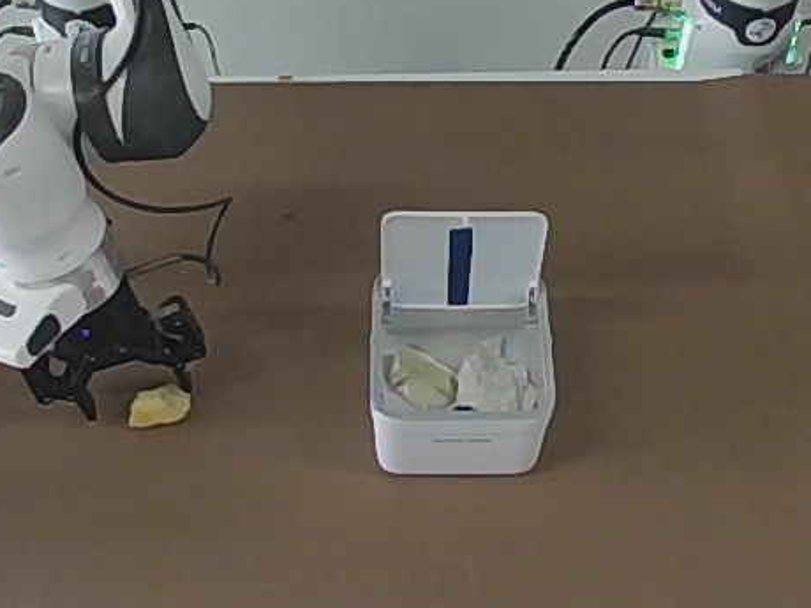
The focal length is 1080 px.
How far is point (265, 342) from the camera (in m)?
1.035
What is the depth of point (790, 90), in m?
1.239
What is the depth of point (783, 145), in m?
1.186
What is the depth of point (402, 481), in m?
0.947
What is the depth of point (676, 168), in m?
1.173
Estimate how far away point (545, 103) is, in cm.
123.5
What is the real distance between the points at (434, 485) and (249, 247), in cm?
32.5
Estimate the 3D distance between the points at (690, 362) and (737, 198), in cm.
22.1
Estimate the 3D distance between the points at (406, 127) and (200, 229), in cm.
25.9
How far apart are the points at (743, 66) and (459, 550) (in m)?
0.768
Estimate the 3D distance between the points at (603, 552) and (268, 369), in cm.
34.8
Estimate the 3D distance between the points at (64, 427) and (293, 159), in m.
0.377
